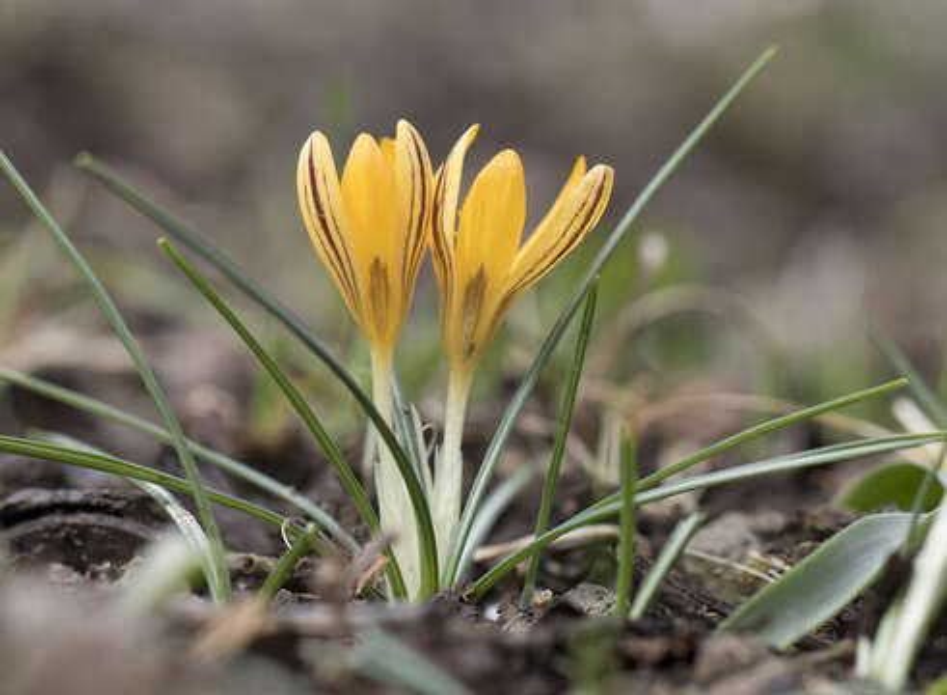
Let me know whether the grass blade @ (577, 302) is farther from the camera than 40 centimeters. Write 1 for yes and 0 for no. 0
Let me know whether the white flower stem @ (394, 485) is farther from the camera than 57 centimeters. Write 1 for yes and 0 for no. 0
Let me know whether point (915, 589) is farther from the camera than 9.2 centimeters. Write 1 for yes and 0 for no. 1
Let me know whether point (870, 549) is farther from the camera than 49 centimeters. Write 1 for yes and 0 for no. 0
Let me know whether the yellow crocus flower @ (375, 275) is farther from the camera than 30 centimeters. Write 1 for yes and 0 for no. 0
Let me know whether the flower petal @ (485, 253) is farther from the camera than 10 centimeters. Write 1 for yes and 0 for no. 1
